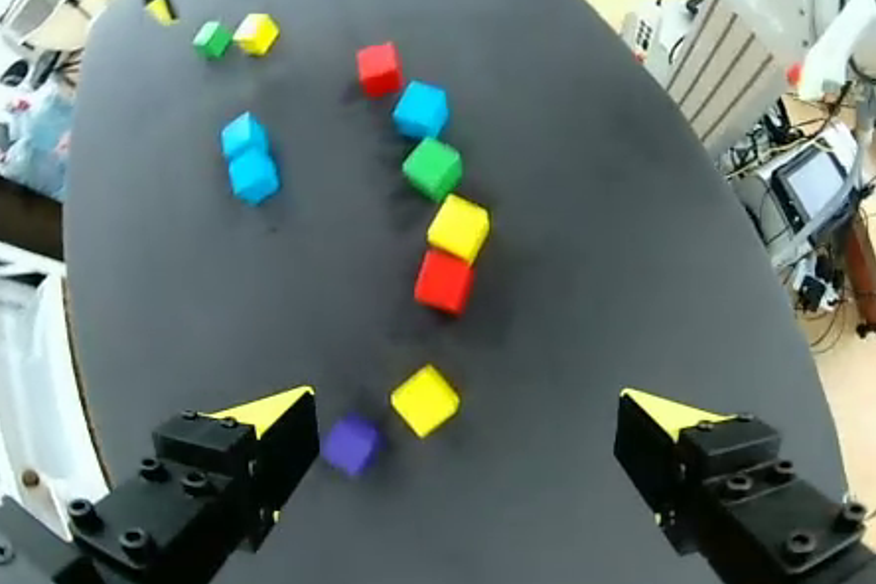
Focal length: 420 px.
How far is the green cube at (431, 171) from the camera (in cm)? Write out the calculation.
Actual span ≈ 3.8 cm
Edge pixels: (418, 189), (450, 147)
Apparent span = sqrt((450 - 418)^2 + (189 - 147)^2) = 53 px
Distance from the camera = focal length * actual span / apparent span = 420 * 3.8 / 53 = 30.1 cm
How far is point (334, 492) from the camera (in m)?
0.265
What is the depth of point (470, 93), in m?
0.333
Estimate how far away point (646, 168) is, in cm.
30.2
